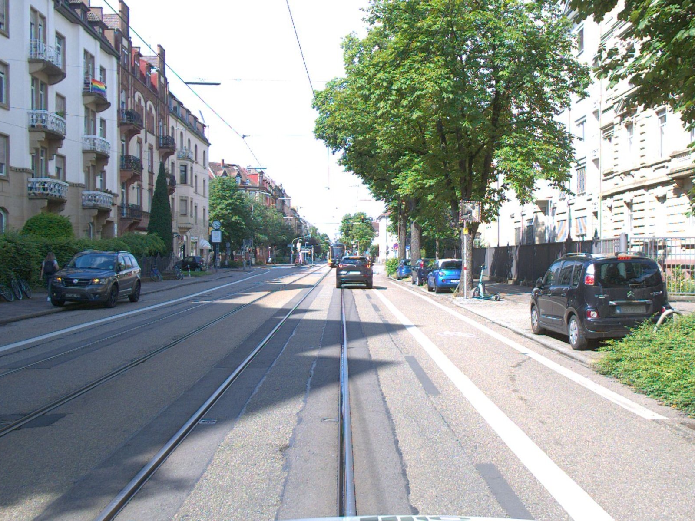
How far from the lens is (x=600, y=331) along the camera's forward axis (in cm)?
1168

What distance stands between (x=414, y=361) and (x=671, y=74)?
5.61 metres

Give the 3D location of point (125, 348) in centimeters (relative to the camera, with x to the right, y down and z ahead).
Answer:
(-376, 143, 1206)

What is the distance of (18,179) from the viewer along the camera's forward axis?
3777 centimetres

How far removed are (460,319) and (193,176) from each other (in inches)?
2440

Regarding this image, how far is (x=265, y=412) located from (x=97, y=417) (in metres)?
1.60

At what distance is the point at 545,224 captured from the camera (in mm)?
52609

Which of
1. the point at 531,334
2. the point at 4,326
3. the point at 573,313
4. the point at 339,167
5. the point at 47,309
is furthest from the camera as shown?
the point at 339,167

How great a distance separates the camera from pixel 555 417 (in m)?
7.04

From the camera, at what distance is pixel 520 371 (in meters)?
9.85

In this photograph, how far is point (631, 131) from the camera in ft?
117

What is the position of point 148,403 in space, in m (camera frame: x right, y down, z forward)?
(-2.10, 1.45, 7.54)

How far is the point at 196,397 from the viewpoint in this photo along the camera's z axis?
785 centimetres

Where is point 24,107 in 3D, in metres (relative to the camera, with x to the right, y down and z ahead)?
(-17.08, -7.71, 37.94)

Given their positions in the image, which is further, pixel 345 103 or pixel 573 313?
pixel 345 103

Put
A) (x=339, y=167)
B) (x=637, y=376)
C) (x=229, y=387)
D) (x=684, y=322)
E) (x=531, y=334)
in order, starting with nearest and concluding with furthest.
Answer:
(x=229, y=387) < (x=637, y=376) < (x=684, y=322) < (x=531, y=334) < (x=339, y=167)

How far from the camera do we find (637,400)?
8.05 m

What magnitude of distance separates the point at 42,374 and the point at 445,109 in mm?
16650

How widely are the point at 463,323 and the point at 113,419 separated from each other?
11356 millimetres

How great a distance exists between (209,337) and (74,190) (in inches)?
1406

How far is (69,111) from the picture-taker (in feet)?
148

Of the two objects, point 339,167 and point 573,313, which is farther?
point 339,167

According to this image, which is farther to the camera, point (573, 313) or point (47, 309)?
point (47, 309)
